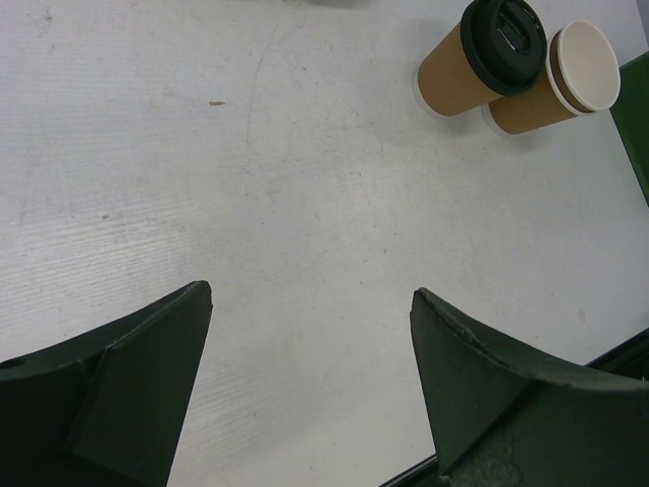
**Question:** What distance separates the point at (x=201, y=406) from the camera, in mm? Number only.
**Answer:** 289

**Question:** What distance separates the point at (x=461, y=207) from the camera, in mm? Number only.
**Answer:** 419

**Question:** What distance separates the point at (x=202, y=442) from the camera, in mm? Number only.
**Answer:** 286

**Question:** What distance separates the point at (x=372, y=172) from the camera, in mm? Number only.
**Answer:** 376

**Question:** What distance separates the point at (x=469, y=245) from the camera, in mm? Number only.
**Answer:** 416

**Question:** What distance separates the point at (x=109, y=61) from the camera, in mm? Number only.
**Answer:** 290

